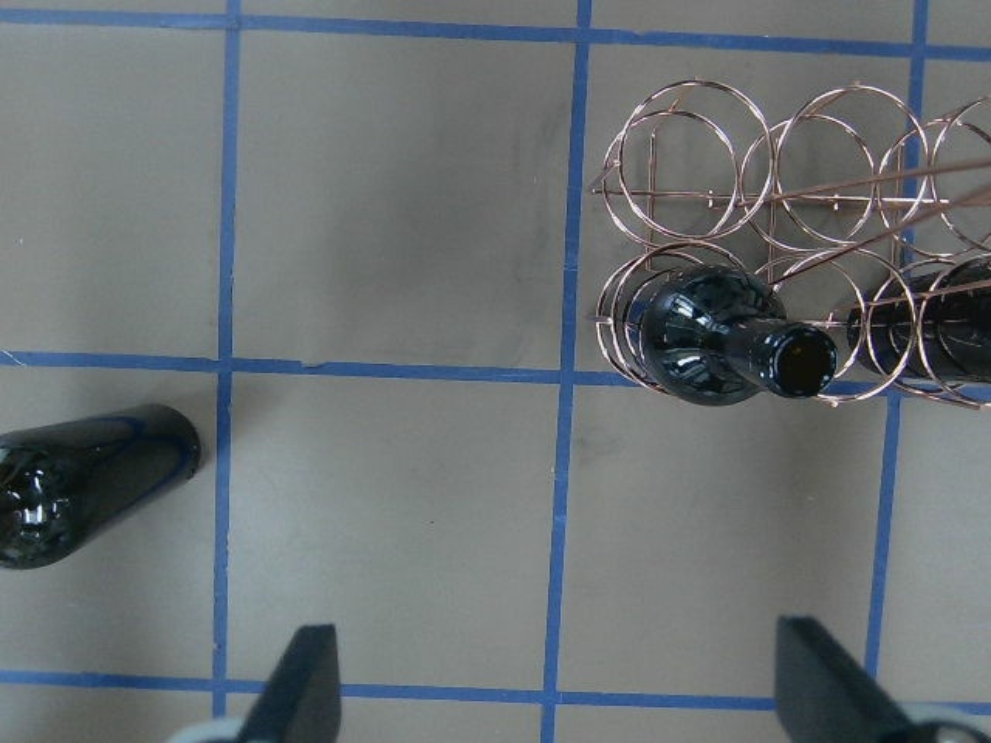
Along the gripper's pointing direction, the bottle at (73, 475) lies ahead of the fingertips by 21.1 cm.
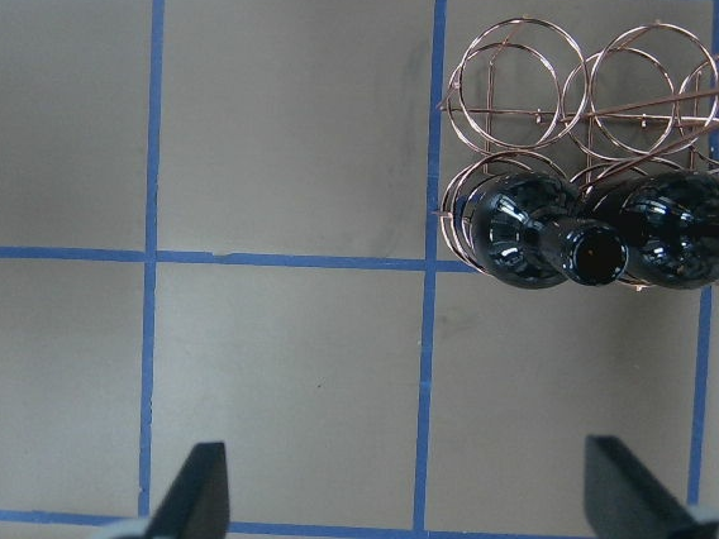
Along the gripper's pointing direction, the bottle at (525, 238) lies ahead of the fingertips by 17.9 cm.
